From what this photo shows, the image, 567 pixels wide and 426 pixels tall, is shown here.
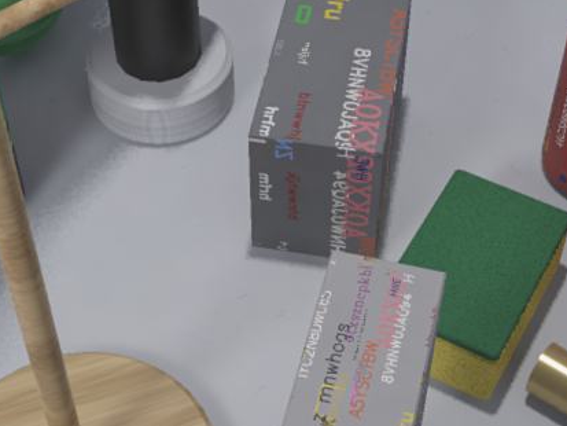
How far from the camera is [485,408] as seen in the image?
23.40 inches

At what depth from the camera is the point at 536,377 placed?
0.582 m

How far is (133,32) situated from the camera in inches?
25.88

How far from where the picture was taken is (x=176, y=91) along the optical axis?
680 millimetres

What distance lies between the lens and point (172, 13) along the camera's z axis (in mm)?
649

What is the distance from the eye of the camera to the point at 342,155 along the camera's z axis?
58.7 centimetres

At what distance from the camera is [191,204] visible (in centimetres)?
67.4

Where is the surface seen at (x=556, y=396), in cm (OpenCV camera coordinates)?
(12.6, 8.4, 57.8)

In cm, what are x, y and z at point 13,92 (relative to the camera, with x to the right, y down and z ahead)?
(-16.0, -7.1, 72.8)

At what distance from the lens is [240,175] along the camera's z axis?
68.7 centimetres

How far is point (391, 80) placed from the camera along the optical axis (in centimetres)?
61.0
